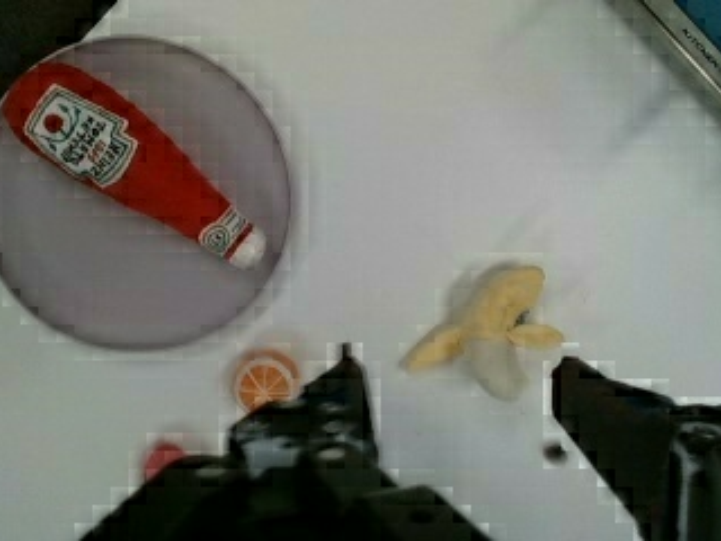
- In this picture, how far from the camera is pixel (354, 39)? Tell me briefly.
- From the viewpoint of this photo, pixel (354, 39) is 58.4 cm away.
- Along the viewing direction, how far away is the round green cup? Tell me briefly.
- I can't see the round green cup here.
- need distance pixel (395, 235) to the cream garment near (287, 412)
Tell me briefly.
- No cream garment in view, so I can't say.
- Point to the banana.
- (487, 327)
